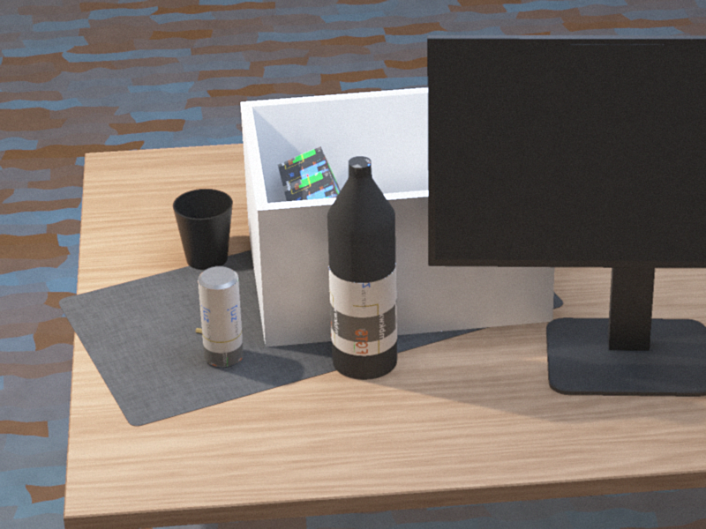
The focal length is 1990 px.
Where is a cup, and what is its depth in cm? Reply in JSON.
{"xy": [204, 227], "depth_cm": 284.2}
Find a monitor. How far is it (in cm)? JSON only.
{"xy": [578, 187], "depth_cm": 254.0}
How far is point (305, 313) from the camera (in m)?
2.71
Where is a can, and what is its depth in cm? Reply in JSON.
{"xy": [221, 316], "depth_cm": 264.1}
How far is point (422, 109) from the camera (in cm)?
288.6
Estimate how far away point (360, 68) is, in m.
5.15
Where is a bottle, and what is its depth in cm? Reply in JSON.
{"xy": [363, 276], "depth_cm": 257.0}
